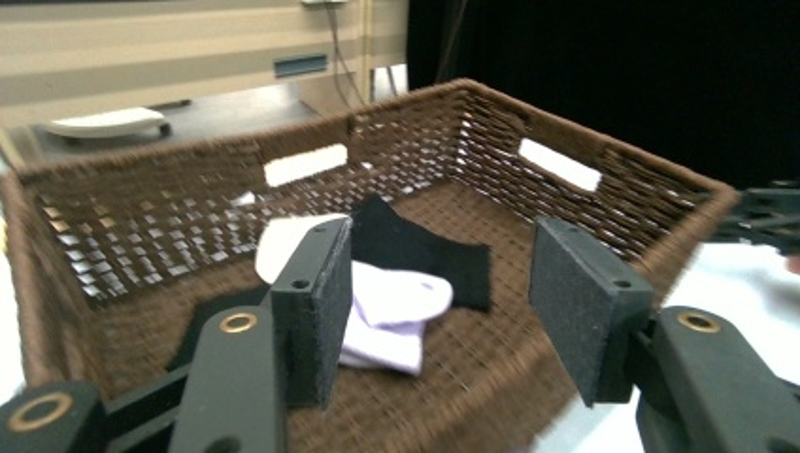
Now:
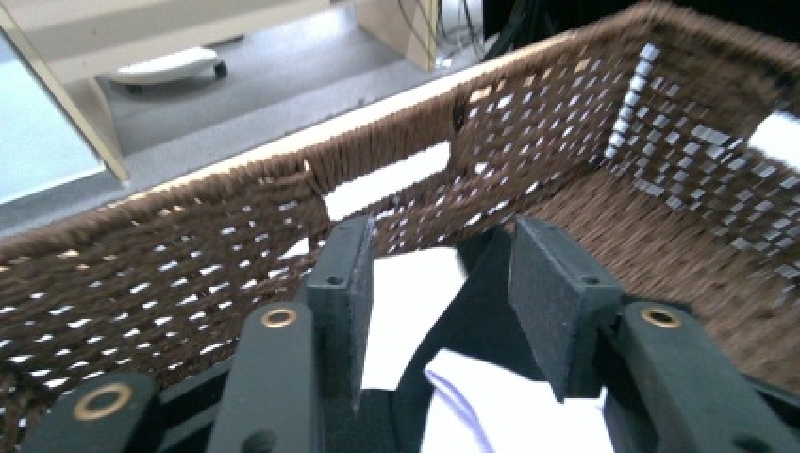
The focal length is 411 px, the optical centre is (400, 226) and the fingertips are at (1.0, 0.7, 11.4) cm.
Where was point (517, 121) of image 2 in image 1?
[389, 138]
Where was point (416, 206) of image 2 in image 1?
[324, 185]
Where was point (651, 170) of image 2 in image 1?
[480, 180]
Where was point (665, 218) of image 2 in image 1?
[489, 208]
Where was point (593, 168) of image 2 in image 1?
[451, 181]
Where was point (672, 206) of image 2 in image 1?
[496, 202]
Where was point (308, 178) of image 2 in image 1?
[256, 151]
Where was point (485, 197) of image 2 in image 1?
[372, 187]
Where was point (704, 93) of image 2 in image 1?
[495, 129]
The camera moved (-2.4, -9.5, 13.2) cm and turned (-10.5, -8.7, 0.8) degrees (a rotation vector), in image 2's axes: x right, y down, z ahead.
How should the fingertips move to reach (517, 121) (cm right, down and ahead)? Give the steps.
Match in image 1: (389, 138)
Lens distortion: small
With the camera's turn undone = (389, 138) rotated by (10.5, 8.7, -0.8) degrees = (451, 54)
Parallax in y = 54 - 121 = -67 px
Pixels from centre = 54 - 226 = -172 px
Depth = (focal length × move down - pixels from centre × move ahead) / parallax = (411 × (-9.5) - (-172) × 13.2) / (-67) = (-3904.5 - (-2270.4)) / (-67) = -1634.1 / (-67) = 24.4 cm
Right of the camera = (x - centre x) × depth / focal length = (517 - 400) × 24.4 / 411 = 6.9 cm
Down from the camera = (y - centre y) × depth / focal length = (121 - 226) × 24.4 / 411 = -6.2 cm
From the fingertips = (right, down, depth) - fingertips = (6.9, -6.2, 24.4) - (1.0, 0.7, 11.4) = (5.9, -6.9, 13.0) cm
Would closing now pinch that exact spot? no
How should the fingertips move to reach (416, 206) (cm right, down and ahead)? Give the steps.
Match in image 1: (324, 185)
Lens distortion: small
With the camera's turn undone = (324, 185) rotated by (10.5, 8.7, -0.8) degrees = (385, 109)
Parallax in y = 109 - 206 = -97 px
Pixels from centre = 109 - 226 = -117 px
Depth = (focal length × move down - pixels from centre × move ahead) / parallax = (411 × (-9.5) - (-117) × 13.2) / (-97) = (-3904.5 - (-1544.4)) / (-97) = -2360.1 / (-97) = 24.3 cm
Right of the camera = (x - centre x) × depth / focal length = (416 - 400) × 24.3 / 411 = 0.9 cm
Down from the camera = (y - centre y) × depth / focal length = (206 - 226) × 24.3 / 411 = -1.2 cm
From the fingertips = (right, down, depth) - fingertips = (0.9, -1.2, 24.3) - (1.0, 0.7, 11.4) = (-0.1, -1.9, 12.9) cm
Would closing now pinch that exact spot? no
